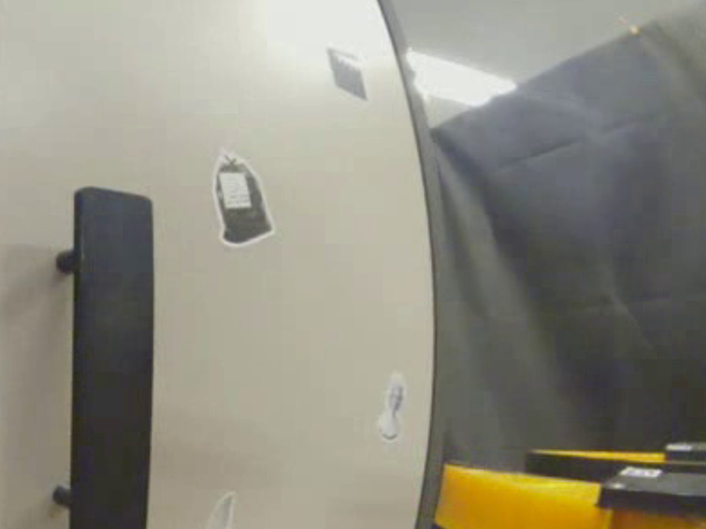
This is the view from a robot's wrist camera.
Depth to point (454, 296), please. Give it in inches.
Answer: 54.1 in
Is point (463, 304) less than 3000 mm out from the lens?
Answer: yep
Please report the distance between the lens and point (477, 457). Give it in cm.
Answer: 117.6 cm
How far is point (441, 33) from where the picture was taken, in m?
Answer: 3.188 m
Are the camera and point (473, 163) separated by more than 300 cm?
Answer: nope
